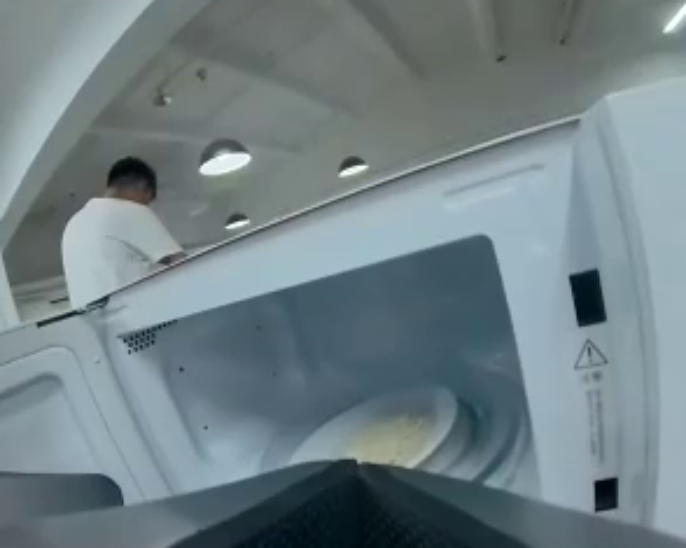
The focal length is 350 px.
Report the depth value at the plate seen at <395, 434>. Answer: 278 mm
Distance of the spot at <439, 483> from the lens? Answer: 83 mm
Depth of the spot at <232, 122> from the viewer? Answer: 3691 mm
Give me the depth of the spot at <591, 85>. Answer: 3441 mm
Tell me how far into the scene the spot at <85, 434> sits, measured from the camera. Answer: 220 mm
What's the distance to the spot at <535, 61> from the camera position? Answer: 3647 mm
